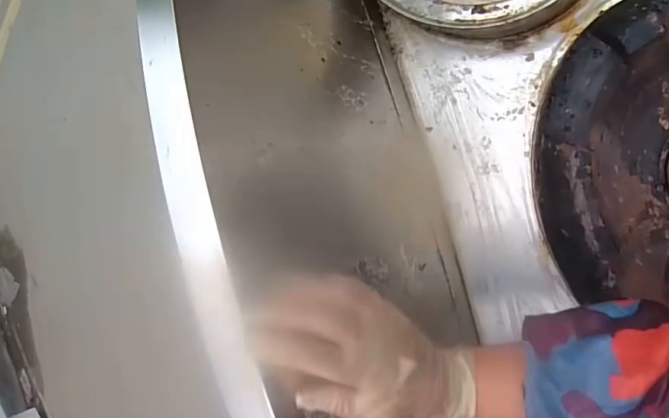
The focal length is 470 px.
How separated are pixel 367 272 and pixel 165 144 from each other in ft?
0.59

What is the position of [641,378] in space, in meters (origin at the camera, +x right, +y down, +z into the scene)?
(0.199, 0.105, 0.239)

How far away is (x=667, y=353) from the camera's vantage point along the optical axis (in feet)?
0.77

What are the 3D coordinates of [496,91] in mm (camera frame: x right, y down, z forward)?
(190, -147, 526)

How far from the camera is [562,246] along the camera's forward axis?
0.42 meters

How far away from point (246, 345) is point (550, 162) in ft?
1.07

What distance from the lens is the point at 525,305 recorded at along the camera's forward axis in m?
0.52

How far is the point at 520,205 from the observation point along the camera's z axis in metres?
0.52

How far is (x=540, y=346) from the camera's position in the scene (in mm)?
300

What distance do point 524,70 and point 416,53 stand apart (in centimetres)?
14.3

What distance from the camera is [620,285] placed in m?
0.38

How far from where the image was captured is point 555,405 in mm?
266

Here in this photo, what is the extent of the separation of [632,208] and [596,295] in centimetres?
12.9

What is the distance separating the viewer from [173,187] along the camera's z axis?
1.035 feet

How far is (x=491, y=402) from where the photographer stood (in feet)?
0.98

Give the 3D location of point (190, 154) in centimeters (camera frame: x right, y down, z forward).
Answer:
(-9.8, -3.9, 30.6)
